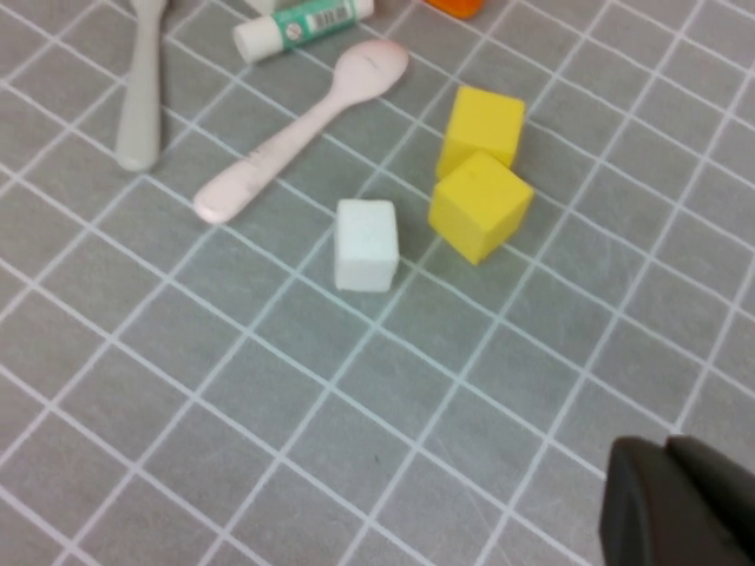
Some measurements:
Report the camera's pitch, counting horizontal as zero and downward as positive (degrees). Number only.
64
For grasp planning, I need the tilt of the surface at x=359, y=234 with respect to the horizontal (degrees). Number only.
2
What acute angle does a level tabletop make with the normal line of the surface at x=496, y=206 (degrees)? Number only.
88
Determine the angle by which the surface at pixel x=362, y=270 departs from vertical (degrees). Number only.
0
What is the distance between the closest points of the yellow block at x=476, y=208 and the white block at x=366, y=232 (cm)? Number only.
2.4
